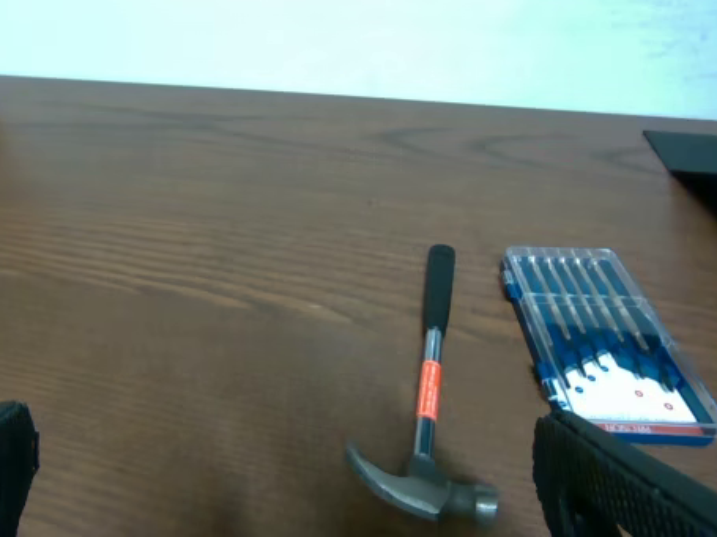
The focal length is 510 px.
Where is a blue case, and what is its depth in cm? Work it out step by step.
Location: (615, 372)
Endpoints: (530, 247), (659, 443)
Apparent span = √((659 − 530)² + (443 − 247)²) = 235 px
Real span ≈ 13.2 cm
Distance = focal length × real span ÷ apparent span = 510 × 13.2 ÷ 235 = 28.6 cm
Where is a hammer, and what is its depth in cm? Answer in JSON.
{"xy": [421, 492], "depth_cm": 21.1}
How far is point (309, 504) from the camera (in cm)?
22.0
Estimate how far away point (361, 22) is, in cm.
53.7
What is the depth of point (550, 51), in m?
0.507
